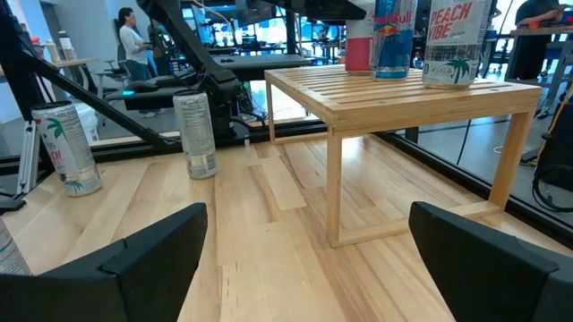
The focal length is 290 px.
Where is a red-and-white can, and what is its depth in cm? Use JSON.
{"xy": [359, 27], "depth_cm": 44.6}
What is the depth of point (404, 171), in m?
0.525
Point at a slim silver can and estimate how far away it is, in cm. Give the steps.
Pixel: (56, 119)
Endpoints: (50, 102), (87, 194)
Size in the image = sqrt((87 - 50)^2 + (194 - 102)^2) = 99 px
Actual size ≈ 16.0 cm
Depth = focal length * actual size / size in the image = 290 * 16.0 / 99 = 46.9 cm
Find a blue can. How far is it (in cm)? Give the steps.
Pixel: (389, 71)
Endpoints: (374, 38), (412, 41)
Size in the image = sqrt((412 - 374)^2 + (41 - 38)^2) = 38 px
Actual size ≈ 5.1 cm
Depth = focal length * actual size / size in the image = 290 * 5.1 / 38 = 38.9 cm
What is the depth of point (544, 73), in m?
3.562
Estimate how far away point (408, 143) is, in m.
0.605
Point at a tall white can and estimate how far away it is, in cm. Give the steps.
Pixel: (190, 99)
Endpoints: (181, 136), (212, 131)
Size in the image = sqrt((212 - 181)^2 + (136 - 131)^2) = 31 px
Actual size ≈ 5.4 cm
Depth = focal length * actual size / size in the image = 290 * 5.4 / 31 = 50.5 cm
